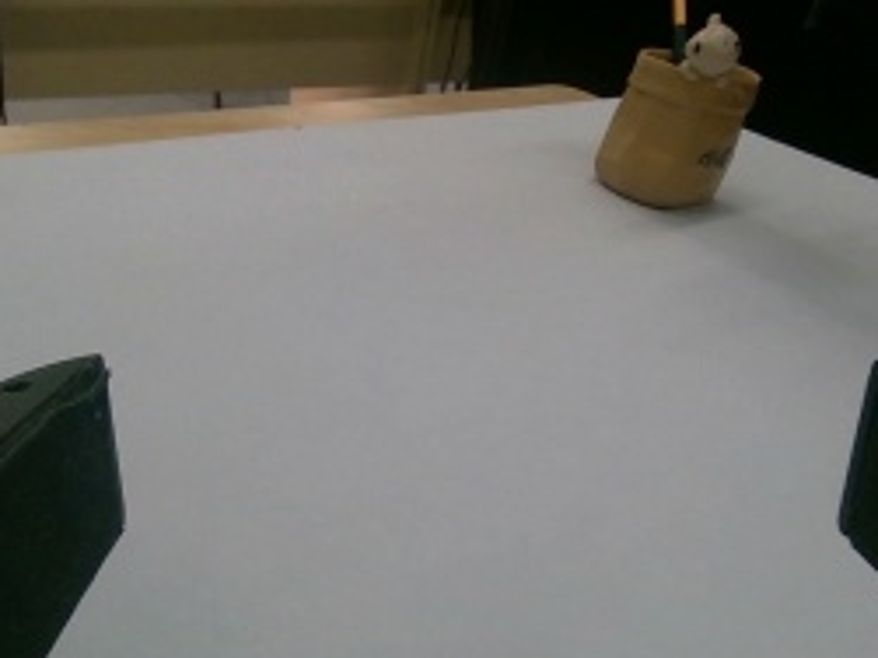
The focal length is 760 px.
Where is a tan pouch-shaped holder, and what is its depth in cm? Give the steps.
Location: (673, 134)
Opposite edges: (647, 200), (693, 80)
Size in pixels = sqrt((693 - 647)^2 + (200 - 80)^2) = 129 px
Physical size ≈ 6.9 cm
Depth = focal length * physical size / size in pixels = 760 * 6.9 / 129 = 40.7 cm
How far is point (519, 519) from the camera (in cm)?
22.1
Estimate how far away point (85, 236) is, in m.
0.320
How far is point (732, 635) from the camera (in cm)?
19.9
